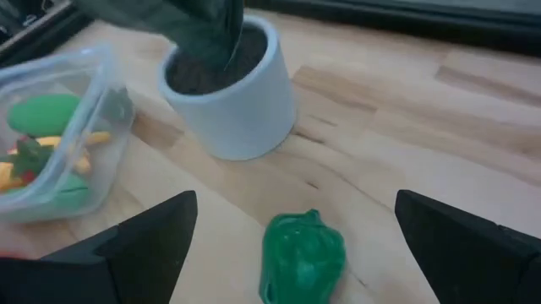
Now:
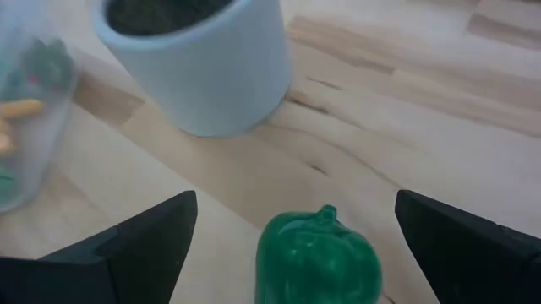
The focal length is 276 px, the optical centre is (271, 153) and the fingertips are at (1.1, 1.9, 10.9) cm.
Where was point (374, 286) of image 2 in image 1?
[338, 262]
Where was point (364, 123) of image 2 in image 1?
[352, 152]
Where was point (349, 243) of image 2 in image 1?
[322, 232]
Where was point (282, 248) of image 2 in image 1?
[278, 235]
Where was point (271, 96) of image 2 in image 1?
[280, 131]
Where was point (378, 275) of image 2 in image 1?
[342, 256]
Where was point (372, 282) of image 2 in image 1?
[336, 259]
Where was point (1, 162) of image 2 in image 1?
[81, 177]
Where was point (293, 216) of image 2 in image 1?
[287, 215]
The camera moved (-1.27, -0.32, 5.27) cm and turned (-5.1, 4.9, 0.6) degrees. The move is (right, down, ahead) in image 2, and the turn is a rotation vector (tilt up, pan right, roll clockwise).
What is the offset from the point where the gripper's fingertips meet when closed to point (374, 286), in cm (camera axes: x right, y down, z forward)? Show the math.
Same point in image 1: (338, 262)
Lens distortion: small
Corrected for the turn = (338, 262) rotated by (5.1, -4.9, -0.6) degrees = (313, 232)
Disparity in x = 313 - 374 = -61 px
Pixels from centre = 313 - 271 = 42 px
Depth = (focal length × move right - pixels from centre × move ahead) / disparity = (276 × (-1.27) - 42 × 5.27) / (-61) = (-350.52 - 221.34) / (-61) = -571.86 / (-61) = 9.4 cm
Right of the camera = (x - centre x) × depth / focal length = (374 - 271) × 9.4 / 276 = 3.5 cm
Down from the camera = (y - centre y) × depth / focal length = (286 - 153) × 9.4 / 276 = 4.5 cm
Offset = (right, down, depth) - fingertips = (3.5, 4.5, 9.4) - (1.1, 1.9, 10.9) = (2.4, 2.6, -1.5) cm
Would closing now pinch that exact spot? no
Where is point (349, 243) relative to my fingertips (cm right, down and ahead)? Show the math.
Same point in image 1: (322, 232)
Lens distortion: small
Corrected for the turn = (322, 232) rotated by (5.1, -4.9, -0.6) degrees = (298, 205)
Disparity in x = 298 - 349 = -51 px
Pixels from centre = 298 - 271 = 27 px
Depth = (focal length × move right - pixels from centre × move ahead) / disparity = (276 × (-1.27) - 27 × 5.27) / (-51) = (-350.52 - 142.29) / (-51) = -492.81 / (-51) = 9.7 cm
Right of the camera = (x - centre x) × depth / focal length = (349 - 271) × 9.7 / 276 = 2.7 cm
Down from the camera = (y - centre y) × depth / focal length = (243 - 153) × 9.7 / 276 = 3.2 cm
Offset = (right, down, depth) - fingertips = (2.7, 3.2, 9.7) - (1.1, 1.9, 10.9) = (1.6, 1.3, -1.2) cm
Would closing now pinch that exact spot? yes
